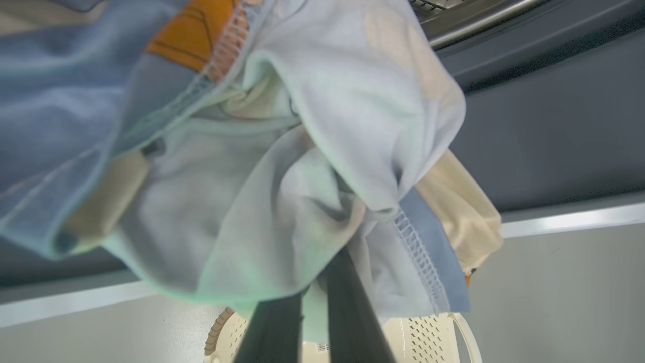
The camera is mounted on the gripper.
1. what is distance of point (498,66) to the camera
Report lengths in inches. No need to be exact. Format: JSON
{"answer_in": 4}
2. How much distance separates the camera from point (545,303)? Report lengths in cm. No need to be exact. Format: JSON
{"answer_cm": 39}
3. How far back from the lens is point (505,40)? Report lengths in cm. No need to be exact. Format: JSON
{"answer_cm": 10}
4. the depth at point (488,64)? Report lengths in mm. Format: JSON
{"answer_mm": 104}
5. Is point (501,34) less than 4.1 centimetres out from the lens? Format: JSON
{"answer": false}
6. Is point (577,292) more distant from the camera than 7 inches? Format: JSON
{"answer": true}
